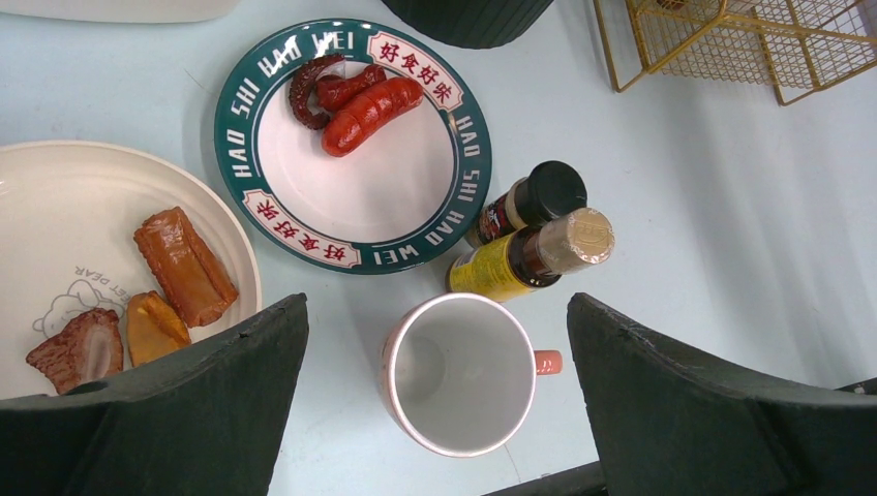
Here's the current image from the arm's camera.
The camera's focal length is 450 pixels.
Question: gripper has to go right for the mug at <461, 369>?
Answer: yes

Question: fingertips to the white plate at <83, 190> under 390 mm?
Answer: yes

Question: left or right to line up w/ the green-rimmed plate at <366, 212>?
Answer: left

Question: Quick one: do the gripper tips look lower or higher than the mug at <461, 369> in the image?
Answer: higher

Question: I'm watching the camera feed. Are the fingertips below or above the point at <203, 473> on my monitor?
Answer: above

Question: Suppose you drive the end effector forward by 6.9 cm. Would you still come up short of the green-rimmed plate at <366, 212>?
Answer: yes

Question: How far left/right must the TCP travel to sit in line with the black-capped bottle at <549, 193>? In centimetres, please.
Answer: right by 7 cm

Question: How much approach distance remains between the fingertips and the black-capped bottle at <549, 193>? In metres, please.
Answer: roughly 0.11 m

